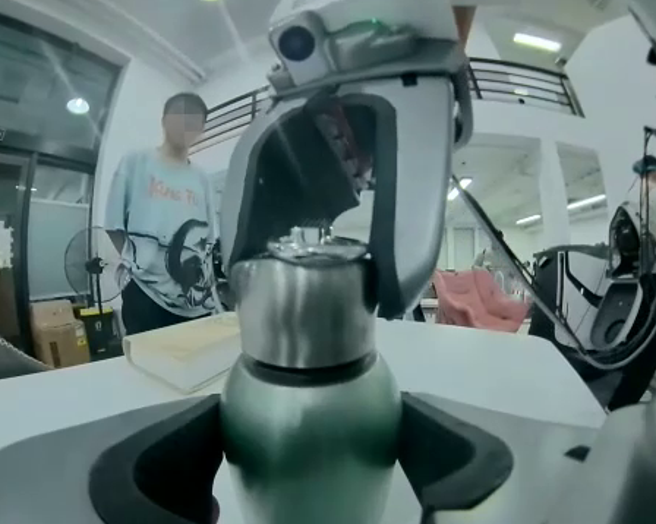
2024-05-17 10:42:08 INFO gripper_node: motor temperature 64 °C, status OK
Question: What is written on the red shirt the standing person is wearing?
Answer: The standing person's shirt is light blue rather than red, and the lettering on it looks like "Kung Fu".

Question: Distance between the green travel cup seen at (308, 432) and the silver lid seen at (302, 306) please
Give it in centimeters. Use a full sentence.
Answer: From the green travel cup seen at (308, 432) to the silver lid seen at (302, 306) it is 4.2 cm.

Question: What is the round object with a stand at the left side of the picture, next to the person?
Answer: It is an electric fan.

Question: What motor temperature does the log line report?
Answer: The log line reports a motor temperature of 64 °C.

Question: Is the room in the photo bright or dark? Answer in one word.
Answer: Bright

